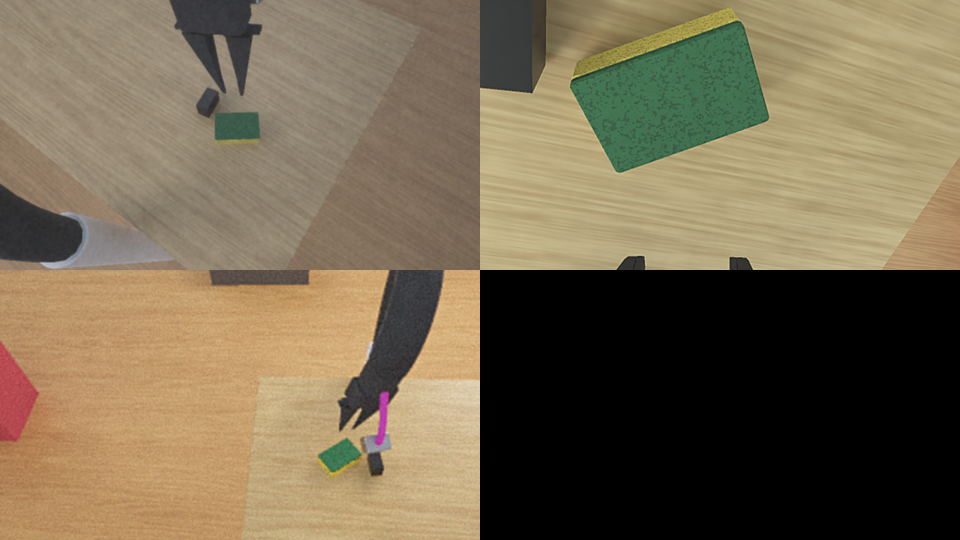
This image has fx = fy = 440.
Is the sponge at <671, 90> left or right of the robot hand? left
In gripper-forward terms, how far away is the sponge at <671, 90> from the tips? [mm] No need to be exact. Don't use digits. one hundred six millimetres
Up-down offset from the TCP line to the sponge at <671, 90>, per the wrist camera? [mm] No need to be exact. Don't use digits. up eighteen millimetres
